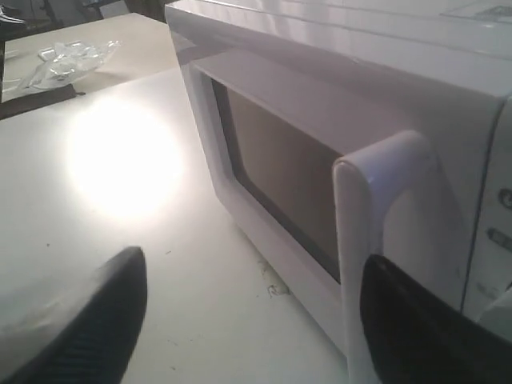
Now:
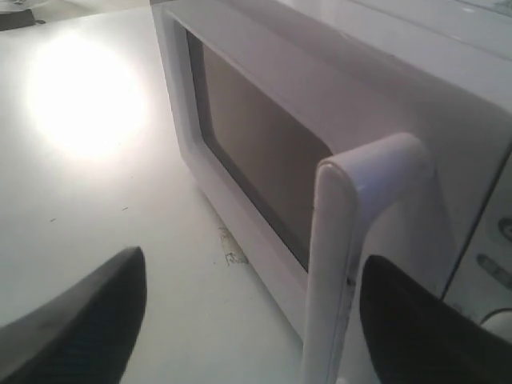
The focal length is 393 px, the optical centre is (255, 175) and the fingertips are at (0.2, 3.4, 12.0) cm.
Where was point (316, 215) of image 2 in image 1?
[338, 211]
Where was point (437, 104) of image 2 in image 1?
[429, 99]
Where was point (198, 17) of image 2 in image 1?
[221, 65]
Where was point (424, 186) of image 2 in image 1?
[430, 175]
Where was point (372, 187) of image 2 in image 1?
[381, 178]
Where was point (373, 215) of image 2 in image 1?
[386, 204]
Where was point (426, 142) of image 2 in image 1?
[425, 135]
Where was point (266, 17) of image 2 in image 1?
[279, 53]
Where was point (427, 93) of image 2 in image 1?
[419, 91]
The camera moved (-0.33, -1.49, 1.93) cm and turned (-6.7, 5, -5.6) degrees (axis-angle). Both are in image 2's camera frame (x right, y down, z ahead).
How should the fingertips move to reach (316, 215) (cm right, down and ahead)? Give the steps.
Same point in image 1: (338, 211)
Lens distortion: small
Without the rotation = (338, 211) rotated by (6.7, -5, 5.6) degrees = (301, 171)
Disparity in y = 171 - 215 = -44 px
Pixels from centre = 171 - 175 = -4 px
Depth = (focal length · move down - pixels from centre · move ahead) / disparity = (393 · (-1.49) - (-4) · 1.93) / (-44) = (-585.57 - (-7.72)) / (-44) = -577.85 / (-44) = 13.1 cm
Right of the camera = (x - centre x) · depth / focal length = (316 - 255) · 13.1 / 393 = 2.0 cm
Down from the camera = (y - centre y) · depth / focal length = (215 - 175) · 13.1 / 393 = 1.3 cm
Offset = (right, down, depth) - fingertips = (2.0, 1.3, 13.1) - (0.2, 3.4, 12.0) = (1.8, -2.1, 1.1) cm
Between the fingers? no
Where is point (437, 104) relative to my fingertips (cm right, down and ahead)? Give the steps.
Same point in image 1: (429, 99)
Lens distortion: small
Without the rotation = (429, 99) rotated by (6.7, -5, 5.6) degrees = (402, 69)
Disparity in x = 402 - 437 = -35 px
Pixels from centre = 402 - 255 = 147 px
Depth = (focal length · move right - pixels from centre · move ahead) / disparity = (393 · (-0.33) - 147 · 1.93) / (-35) = (-129.69 - 283.71) / (-35) = -413.4 / (-35) = 11.8 cm
Right of the camera = (x - centre x) · depth / focal length = (437 - 255) · 11.8 / 393 = 5.5 cm
Down from the camera = (y - centre y) · depth / focal length = (104 - 175) · 11.8 / 393 = -2.1 cm
Offset = (right, down, depth) - fingertips = (5.5, -2.1, 11.8) - (0.2, 3.4, 12.0) = (5.3, -5.5, -0.2) cm
Between the fingers? no
